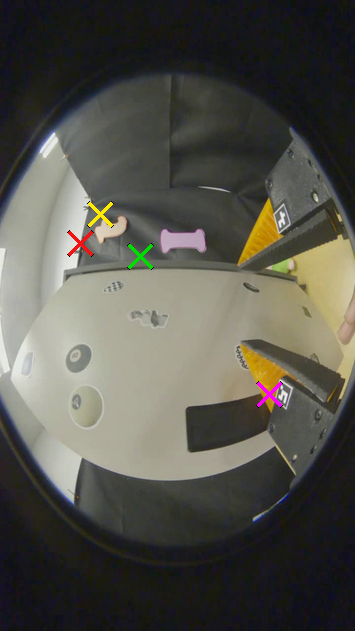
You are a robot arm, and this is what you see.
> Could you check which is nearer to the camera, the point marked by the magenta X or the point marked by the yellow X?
In the comparison between the point marked by the magenta X and the point marked by the yellow X, the closer to the camera is the point marked by the magenta X.
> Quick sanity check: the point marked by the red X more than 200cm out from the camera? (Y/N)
N.
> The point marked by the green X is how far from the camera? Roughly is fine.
By my estimate, the point marked by the green X is 86cm from the camera.
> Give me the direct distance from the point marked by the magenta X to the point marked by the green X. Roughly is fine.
The point marked by the green X lies at a distance from the point marked by the magenta X of about 93cm.
